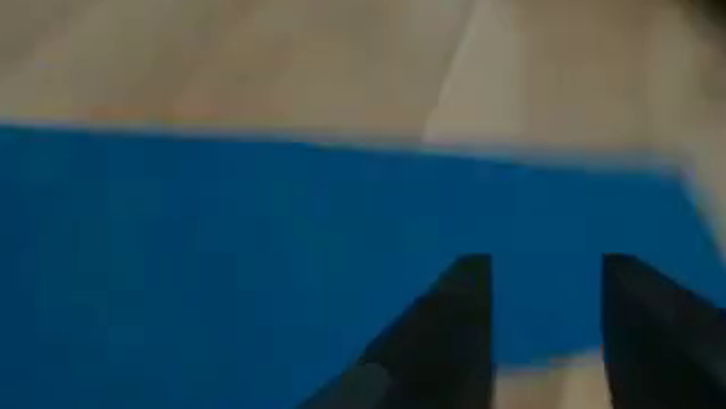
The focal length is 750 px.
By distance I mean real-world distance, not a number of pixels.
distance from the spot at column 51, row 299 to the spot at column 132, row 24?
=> 11.1 cm.
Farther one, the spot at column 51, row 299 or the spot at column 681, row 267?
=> The spot at column 681, row 267.
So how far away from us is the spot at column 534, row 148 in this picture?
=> 34.5 cm.
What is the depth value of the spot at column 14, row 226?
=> 22.0 cm.
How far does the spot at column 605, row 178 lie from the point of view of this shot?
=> 35.7 cm.
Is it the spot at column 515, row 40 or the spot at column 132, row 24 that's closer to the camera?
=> The spot at column 132, row 24.
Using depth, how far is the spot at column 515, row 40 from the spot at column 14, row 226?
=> 26.6 cm.
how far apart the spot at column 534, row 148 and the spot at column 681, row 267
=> 9.3 cm.
